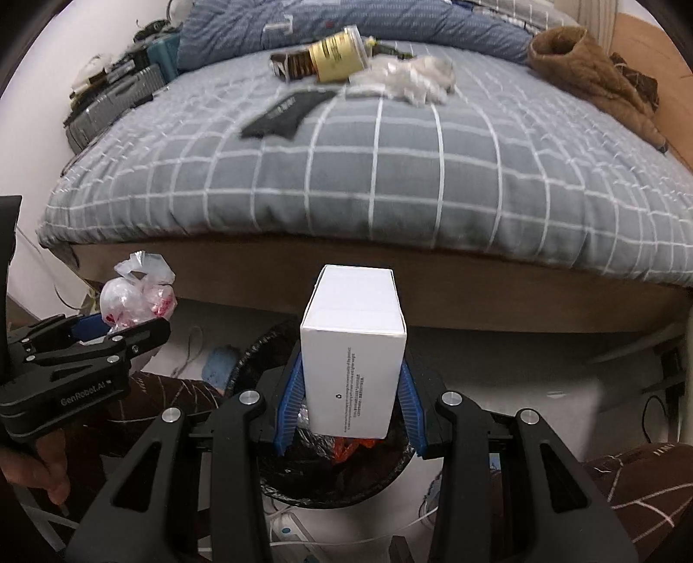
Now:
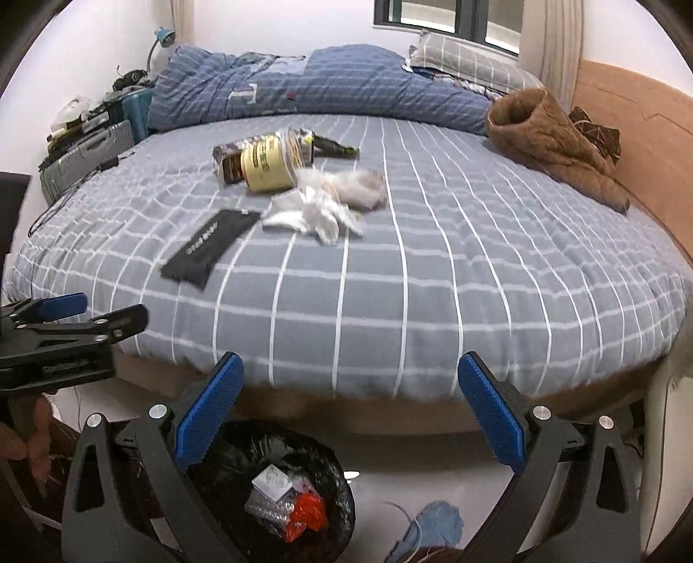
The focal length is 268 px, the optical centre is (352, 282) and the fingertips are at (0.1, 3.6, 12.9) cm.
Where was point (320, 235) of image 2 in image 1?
[409, 97]
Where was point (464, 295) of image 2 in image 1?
[543, 156]
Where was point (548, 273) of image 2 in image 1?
[605, 165]
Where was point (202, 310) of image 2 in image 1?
[292, 155]
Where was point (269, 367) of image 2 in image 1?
[369, 204]
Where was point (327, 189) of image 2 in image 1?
[409, 67]
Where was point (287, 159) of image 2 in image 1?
[360, 50]
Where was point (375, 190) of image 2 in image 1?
[447, 77]
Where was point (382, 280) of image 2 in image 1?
[474, 132]
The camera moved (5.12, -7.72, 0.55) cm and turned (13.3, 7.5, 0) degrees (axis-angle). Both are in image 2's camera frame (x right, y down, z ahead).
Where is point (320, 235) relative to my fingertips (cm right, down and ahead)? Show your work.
Same point in image 1: (409, 97)
Lens distortion: too large to triangulate
Depth ≈ 23.2 cm
Right of the camera = (x - centre x) * depth / focal length = (320 - 352) * 23.2 / 268 = -2.8 cm
Down from the camera = (y - centre y) * depth / focal length = (235 - 282) * 23.2 / 268 = -4.1 cm
Offset = (right, down, depth) - fingertips = (-2.8, -4.1, 23.2) - (0.1, 3.6, 12.9) = (-2.9, -7.7, 10.3) cm
Between the fingers? no
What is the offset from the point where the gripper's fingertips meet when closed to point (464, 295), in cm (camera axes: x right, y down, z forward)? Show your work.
Same point in image 1: (543, 156)
Lens distortion: too large to triangulate
Depth ≈ 20.9 cm
Right of the camera ≈ 9.3 cm
Down from the camera ≈ 1.1 cm
Offset = (right, down, depth) - fingertips = (9.3, 1.1, 20.9) - (0.1, 3.6, 12.9) = (9.2, -2.5, 8.0) cm
Between the fingers? no
